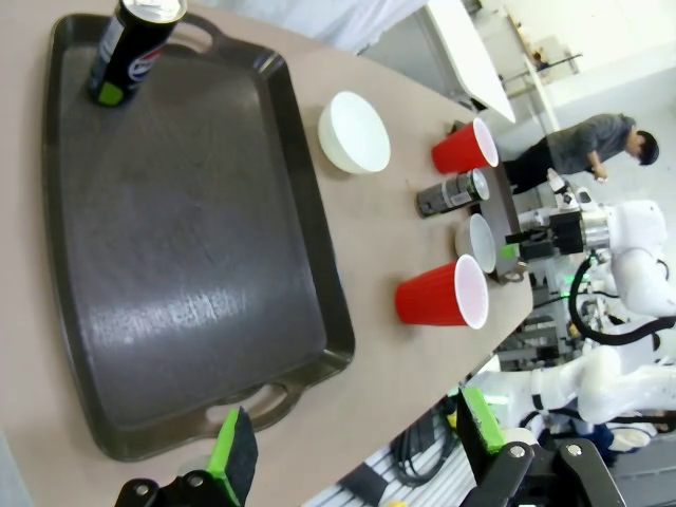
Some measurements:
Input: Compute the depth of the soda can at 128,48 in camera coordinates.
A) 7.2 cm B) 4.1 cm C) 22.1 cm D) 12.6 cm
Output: C) 22.1 cm
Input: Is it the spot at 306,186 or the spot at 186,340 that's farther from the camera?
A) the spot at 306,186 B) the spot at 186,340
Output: A) the spot at 306,186
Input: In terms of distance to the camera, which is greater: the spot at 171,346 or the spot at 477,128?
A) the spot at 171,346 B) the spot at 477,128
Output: B) the spot at 477,128
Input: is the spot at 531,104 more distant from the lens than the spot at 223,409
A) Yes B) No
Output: A) Yes
